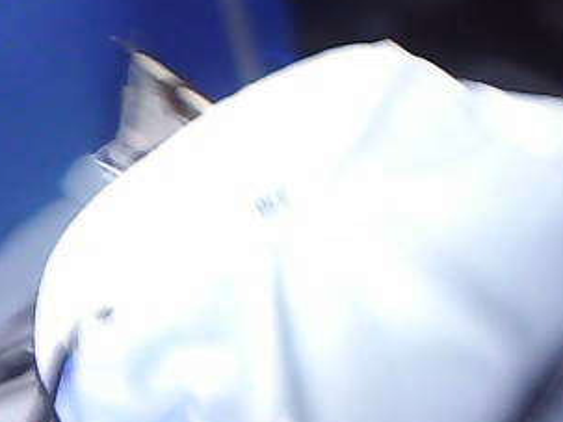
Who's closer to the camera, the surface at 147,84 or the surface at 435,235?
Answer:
surface at 435,235
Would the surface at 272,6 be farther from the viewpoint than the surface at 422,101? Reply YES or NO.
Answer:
YES
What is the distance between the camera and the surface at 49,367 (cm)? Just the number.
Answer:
42.2
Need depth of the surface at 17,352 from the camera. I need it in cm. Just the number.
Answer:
75.6
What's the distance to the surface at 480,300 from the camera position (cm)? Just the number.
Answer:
39.1
